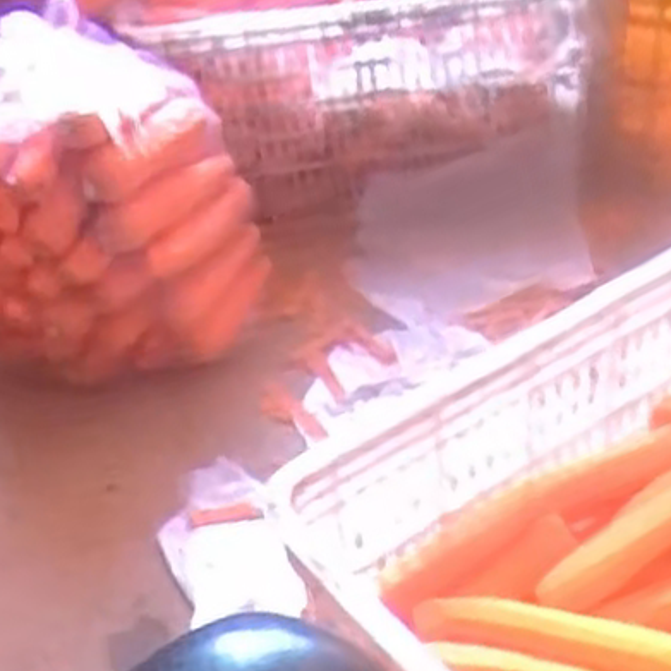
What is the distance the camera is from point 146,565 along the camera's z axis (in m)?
1.045

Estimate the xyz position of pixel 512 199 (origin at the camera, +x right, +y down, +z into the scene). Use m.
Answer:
(0.214, -0.164, 1.466)

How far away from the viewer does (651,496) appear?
84.5 centimetres

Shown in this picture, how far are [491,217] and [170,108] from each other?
0.487m

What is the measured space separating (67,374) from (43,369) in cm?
3.9

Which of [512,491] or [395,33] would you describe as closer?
[512,491]

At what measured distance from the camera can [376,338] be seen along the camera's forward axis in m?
1.265

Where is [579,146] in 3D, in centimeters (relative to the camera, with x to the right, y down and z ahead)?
(28.7, -22.2, 142.5)

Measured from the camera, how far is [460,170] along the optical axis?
4.713 ft

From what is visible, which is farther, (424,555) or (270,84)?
(270,84)

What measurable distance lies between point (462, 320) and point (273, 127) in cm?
29.9

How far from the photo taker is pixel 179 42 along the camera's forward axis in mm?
1297

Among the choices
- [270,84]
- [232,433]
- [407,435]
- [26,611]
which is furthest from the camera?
[270,84]

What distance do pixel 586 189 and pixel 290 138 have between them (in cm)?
36.6

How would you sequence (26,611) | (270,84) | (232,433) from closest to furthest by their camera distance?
(26,611)
(232,433)
(270,84)

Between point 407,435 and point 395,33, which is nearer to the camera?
point 407,435

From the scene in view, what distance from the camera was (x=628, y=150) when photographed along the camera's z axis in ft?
4.629

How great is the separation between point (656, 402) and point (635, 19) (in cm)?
52.0

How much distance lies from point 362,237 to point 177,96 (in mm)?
388

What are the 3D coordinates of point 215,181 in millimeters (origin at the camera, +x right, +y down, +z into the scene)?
(-121, -156, 1223)

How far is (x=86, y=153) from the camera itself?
1048 mm

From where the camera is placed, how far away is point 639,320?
881 mm

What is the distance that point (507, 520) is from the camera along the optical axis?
0.826 metres
